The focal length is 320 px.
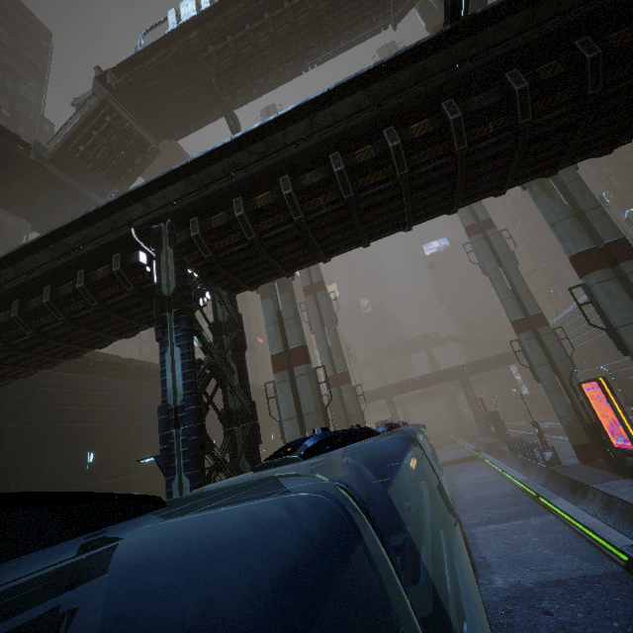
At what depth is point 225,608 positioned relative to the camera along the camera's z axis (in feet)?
6.89

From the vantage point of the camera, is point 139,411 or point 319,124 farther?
point 139,411

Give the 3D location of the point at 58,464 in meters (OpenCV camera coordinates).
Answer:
(-13.28, 7.62, 16.31)

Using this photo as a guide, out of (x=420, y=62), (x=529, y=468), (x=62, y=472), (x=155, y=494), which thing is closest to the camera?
(x=420, y=62)

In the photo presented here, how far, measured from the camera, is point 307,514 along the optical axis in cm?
211

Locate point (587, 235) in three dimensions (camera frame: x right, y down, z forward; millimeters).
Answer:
(12306, -3667, 14398)

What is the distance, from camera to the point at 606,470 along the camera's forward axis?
18.1 meters

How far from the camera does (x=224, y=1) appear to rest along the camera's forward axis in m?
18.8

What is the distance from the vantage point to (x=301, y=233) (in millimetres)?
8594

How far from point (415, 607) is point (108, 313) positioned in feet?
33.8

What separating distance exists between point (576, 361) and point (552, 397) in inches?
1137

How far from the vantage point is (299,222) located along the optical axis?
8.00 metres

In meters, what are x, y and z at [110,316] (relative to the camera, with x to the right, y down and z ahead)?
(-6.58, 0.02, 10.10)

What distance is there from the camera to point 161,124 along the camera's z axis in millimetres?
23562

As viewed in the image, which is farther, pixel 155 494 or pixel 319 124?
pixel 155 494

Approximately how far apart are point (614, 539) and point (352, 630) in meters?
15.1

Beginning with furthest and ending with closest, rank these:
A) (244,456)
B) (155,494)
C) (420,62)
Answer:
(155,494) → (244,456) → (420,62)

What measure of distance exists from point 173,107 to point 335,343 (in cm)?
2179

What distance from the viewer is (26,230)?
105 feet

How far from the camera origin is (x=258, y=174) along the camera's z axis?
26.3 ft

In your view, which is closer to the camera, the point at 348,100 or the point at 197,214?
the point at 348,100

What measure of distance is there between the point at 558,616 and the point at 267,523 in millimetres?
12569

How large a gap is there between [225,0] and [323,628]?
27142mm
